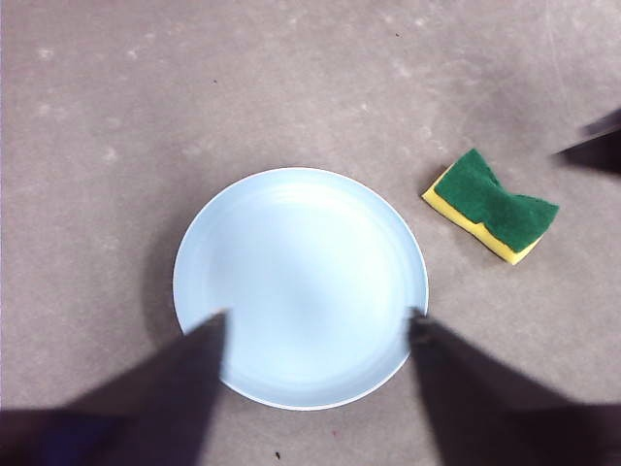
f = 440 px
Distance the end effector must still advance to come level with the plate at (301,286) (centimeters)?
Measured along the approach axis, the fingertips are short of the plate at (301,286) by 21.2 cm.

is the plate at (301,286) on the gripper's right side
No

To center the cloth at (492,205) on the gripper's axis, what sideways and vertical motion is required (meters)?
Aligning the claw with the cloth at (492,205) in the end effector's frame takes 0.156 m to the right and 0.042 m down.

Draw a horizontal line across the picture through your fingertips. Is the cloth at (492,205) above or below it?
In the picture, the cloth at (492,205) is above the fingertips.

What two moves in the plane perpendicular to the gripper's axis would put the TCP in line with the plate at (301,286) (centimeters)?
The sideways and vertical offset from the gripper's axis to the plate at (301,286) is 1.4 cm to the left and 9.8 cm down.

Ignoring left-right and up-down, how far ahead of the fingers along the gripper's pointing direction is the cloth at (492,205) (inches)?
In the pointing direction, the distance still to close between the jaws and the cloth at (492,205) is 10.4 in.

